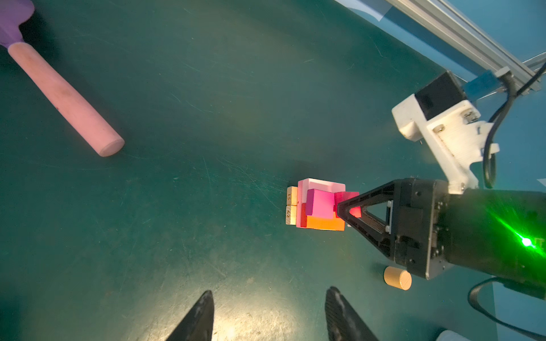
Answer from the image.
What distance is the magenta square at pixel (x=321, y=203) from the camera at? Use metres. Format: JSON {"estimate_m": 0.228}
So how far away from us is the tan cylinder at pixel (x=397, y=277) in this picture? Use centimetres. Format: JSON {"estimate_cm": 31.3}
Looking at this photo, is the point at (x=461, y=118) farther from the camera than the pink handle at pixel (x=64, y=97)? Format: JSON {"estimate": false}
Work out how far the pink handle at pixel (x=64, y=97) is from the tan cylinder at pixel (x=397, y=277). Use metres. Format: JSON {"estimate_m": 0.467}
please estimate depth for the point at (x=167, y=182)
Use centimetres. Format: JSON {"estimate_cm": 21.8}
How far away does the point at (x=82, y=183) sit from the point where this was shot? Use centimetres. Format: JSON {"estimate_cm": 18.9}
